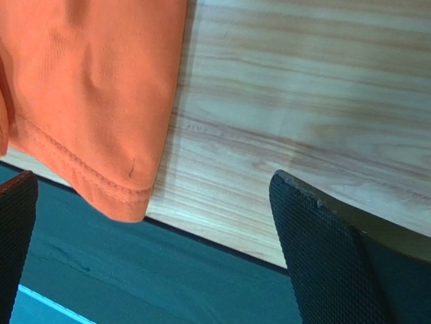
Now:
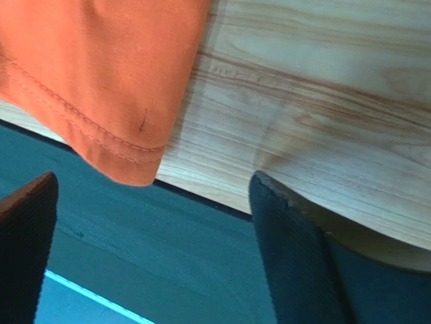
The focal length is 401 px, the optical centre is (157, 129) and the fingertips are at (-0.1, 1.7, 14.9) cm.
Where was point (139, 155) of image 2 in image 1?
[129, 196]
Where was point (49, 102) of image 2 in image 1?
[58, 153]
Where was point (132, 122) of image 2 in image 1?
[123, 169]
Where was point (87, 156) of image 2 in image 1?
[88, 197]
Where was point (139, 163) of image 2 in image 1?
[130, 203]
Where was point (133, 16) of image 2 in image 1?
[120, 87]
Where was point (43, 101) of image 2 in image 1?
[53, 152]
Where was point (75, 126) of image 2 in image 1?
[78, 173]
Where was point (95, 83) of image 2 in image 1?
[93, 138]
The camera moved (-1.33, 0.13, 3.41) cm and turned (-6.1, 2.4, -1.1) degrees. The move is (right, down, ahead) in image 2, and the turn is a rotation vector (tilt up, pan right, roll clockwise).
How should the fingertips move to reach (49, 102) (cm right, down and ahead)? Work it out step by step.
Match in image 1: (58, 153)
Lens distortion: small
With the camera's turn undone = (58, 153) rotated by (6.1, -2.4, 1.1) degrees = (40, 108)
Parallax in x = 40 - 49 = -9 px, too small to triangulate
Depth by eye ≈ 16.7 cm
Right of the camera = (x - centre x) × depth / focal length = (49 - 157) × 16.7 / 401 = -4.5 cm
Down from the camera = (y - centre y) × depth / focal length = (102 - 129) × 16.7 / 401 = -1.1 cm
Offset = (right, down, depth) - fingertips = (-4.5, -1.1, 16.7) - (-0.1, 1.7, 14.9) = (-4.4, -2.8, 1.8) cm
Is that point where the fingertips would close? no
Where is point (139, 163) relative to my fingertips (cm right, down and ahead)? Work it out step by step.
Match in image 1: (130, 203)
Lens distortion: small
With the camera's turn undone = (130, 203) rotated by (6.1, -2.4, 1.1) degrees = (113, 159)
Parallax in x = 113 - 139 = -26 px
Pixels from centre = 113 - 157 = -44 px
Depth = (focal length × move right - pixels from centre × move ahead) / parallax = (401 × (-1.33) - (-44) × 3.41) / (-26) = (-533.33 - (-150.04)) / (-26) = -383.29 / (-26) = 14.7 cm
Right of the camera = (x - centre x) × depth / focal length = (139 - 157) × 14.7 / 401 = -0.7 cm
Down from the camera = (y - centre y) × depth / focal length = (163 - 129) × 14.7 / 401 = 1.2 cm
Offset = (right, down, depth) - fingertips = (-0.7, 1.2, 14.7) - (-0.1, 1.7, 14.9) = (-0.6, -0.5, -0.2) cm
Is that point where the fingertips would close? yes
